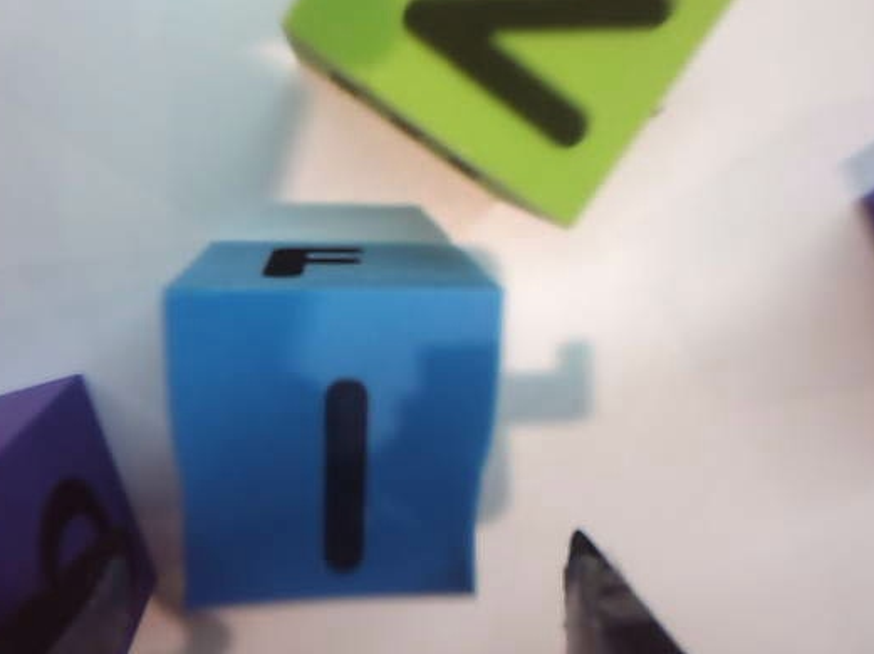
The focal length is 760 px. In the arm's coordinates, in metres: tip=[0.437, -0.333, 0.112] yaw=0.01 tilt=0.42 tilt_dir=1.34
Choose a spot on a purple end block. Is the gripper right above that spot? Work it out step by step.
Purple end block: at (10, 552)
Going straight down, the gripper lands at: (346, 485)
Gap right in the picture ≈ -0.051 m
Gap up in the picture ≈ -0.011 m
Picture right, in the arm's axes = (cos(yaw), sin(yaw)) = (cos(0.01), sin(0.01)) = (1.000, 0.010)
Picture up, in the arm's axes = (-sin(yaw), cos(yaw)) = (-0.010, 1.000)
Move = gap right × picture right + gap up × picture up = -0.051 × (1.000, 0.010) + (-0.011) × (-0.010, 1.000) = (-0.051, -0.012) m
Target = tip + move = (0.437, -0.333) + (-0.051, -0.012) = (0.386, -0.345) m
Length of the move = √((-0.051)² + (-0.012)²) = 0.052 m
Lined up (within 0.02 m)? 0.052 ≥ 0.02, so no
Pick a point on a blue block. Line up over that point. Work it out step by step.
Blue block: at (334, 368)
Going straight down, the gripper lands at: (346, 485)
Gap right in the picture ≈ -0.002 m
Gap up in the picture ≈ 0.019 m
Picture right, in the arm's axes = (cos(yaw), sin(yaw)) = (cos(0.01), sin(0.01)) = (1.000, 0.010)
Picture up, in the arm's axes = (-sin(yaw), cos(yaw)) = (-0.010, 1.000)
Move = gap right × picture right + gap up × picture up = -0.002 × (1.000, 0.010) + 0.019 × (-0.010, 1.000) = (-0.002, 0.019) m
Target = tip + move = (0.437, -0.333) + (-0.002, 0.019) = (0.435, -0.314) m
Length of the move = √((-0.002)² + 0.019²) = 0.019 m
Lined up to begin with (within 0.02 m)? 0.019 < 0.02, so yes
